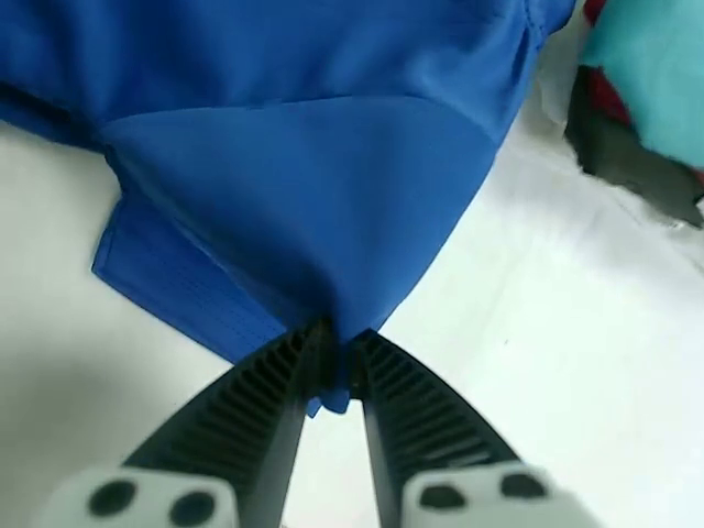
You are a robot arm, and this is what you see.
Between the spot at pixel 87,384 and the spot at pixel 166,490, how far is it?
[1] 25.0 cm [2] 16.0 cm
2
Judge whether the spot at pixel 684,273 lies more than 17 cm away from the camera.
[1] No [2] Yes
2
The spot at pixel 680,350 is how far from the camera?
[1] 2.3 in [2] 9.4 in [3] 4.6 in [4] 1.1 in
2
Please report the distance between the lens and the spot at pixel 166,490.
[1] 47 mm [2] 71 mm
2
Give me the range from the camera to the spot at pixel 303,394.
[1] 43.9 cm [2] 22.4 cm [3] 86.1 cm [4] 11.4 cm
4
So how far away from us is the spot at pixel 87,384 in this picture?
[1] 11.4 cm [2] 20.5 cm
2
